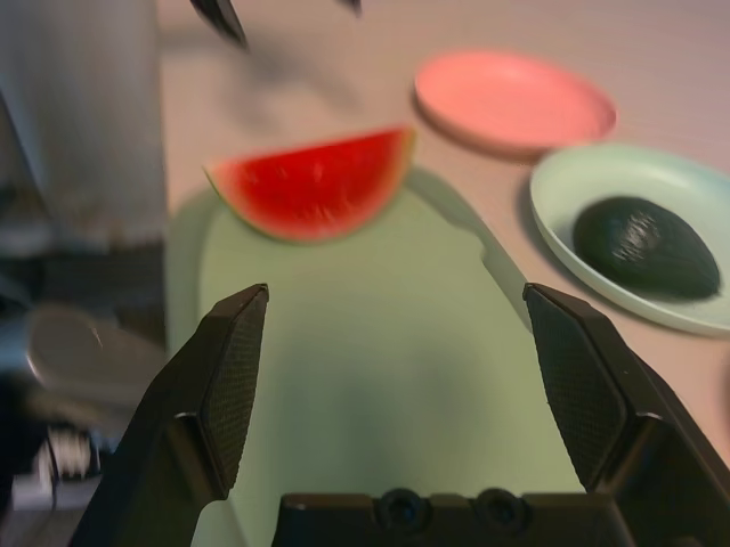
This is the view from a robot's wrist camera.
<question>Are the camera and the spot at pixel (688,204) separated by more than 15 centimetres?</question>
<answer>Yes</answer>
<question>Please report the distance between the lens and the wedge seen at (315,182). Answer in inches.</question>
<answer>11.2</answer>
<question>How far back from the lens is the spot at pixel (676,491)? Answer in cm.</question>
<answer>7.2</answer>
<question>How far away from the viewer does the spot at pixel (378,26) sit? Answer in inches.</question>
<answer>21.7</answer>
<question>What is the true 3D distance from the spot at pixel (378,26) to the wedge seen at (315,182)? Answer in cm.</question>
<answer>37.0</answer>
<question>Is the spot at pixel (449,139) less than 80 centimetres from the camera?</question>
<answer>Yes</answer>
